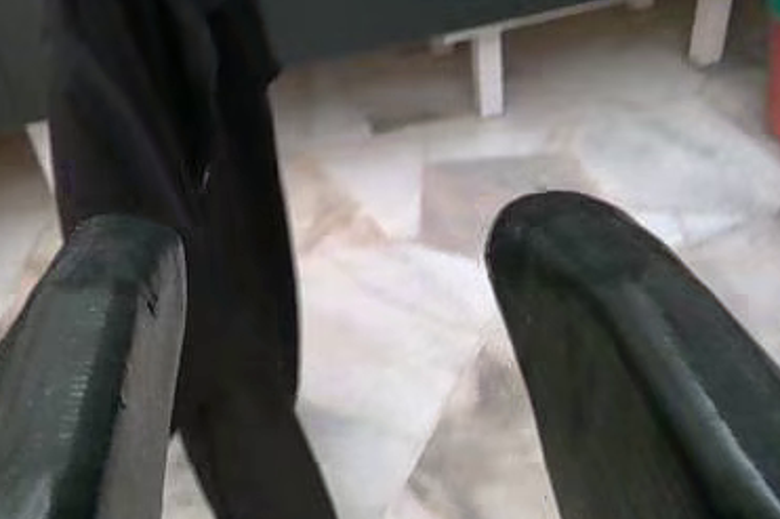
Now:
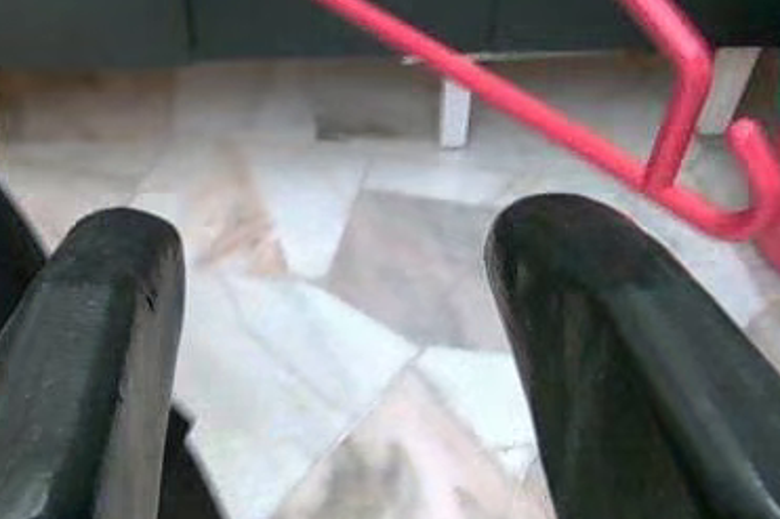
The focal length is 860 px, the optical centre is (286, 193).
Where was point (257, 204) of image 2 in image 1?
[338, 193]
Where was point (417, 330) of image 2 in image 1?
hidden
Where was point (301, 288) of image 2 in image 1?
[401, 248]
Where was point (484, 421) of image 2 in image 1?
hidden
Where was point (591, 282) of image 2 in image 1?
on the gripper
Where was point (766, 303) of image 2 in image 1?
out of view
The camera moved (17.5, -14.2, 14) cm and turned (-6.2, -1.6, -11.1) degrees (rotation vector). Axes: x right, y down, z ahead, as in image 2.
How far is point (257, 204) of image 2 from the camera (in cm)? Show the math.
Same point in image 1: (338, 193)
Lens distortion: small
Without the rotation = (338, 193) rotated by (6.2, 1.6, 11.1) degrees = (370, 113)
Shift in x = 370 - 257 = 113 px
Pixels from centre = 370 - 286 = 84 px
Depth = (focal length * move right - pixels from centre * move ahead) / shift = (860 * 17.5 - 84 * 14) / 113 = (15050 - 1176) / 113 = 13874 / 113 = 122.8 cm
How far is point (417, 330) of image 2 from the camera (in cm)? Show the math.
Same point in image 1: hidden, so can't triangulate
Estimated depth ~ 104.0 cm
